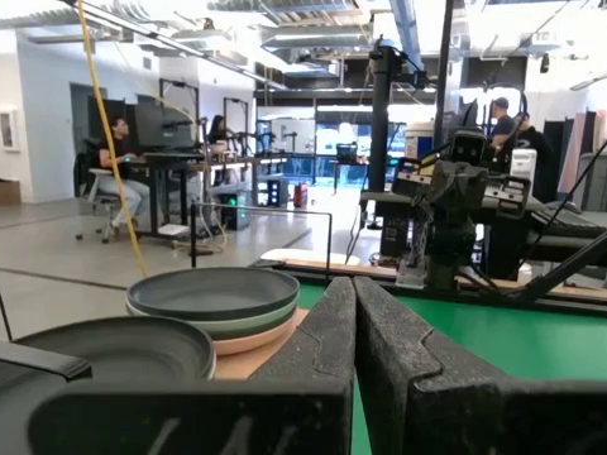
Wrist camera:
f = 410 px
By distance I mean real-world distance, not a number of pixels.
1. how far point x=111, y=235 from point x=38, y=75
Use a full sentence.
The distance from point x=111, y=235 to point x=38, y=75 is 2850 millimeters.
2. In this picture, how far from the camera is point x=176, y=306? Use a full sentence.
The distance between the lens and point x=176, y=306 is 490 millimeters.
3. Which has the lower depth value, point x=486, y=434 or point x=576, y=229? Use a full sentence.
Between point x=486, y=434 and point x=576, y=229, the one more in the foreground is point x=486, y=434.
4. i need the depth for point x=600, y=334
Use a full sentence.
As far as I can tell, point x=600, y=334 is 607 millimeters from the camera.
5. How far from the camera would you say point x=124, y=311 is? Use a full sentence.
From the lens, point x=124, y=311 is about 2593 millimeters away.
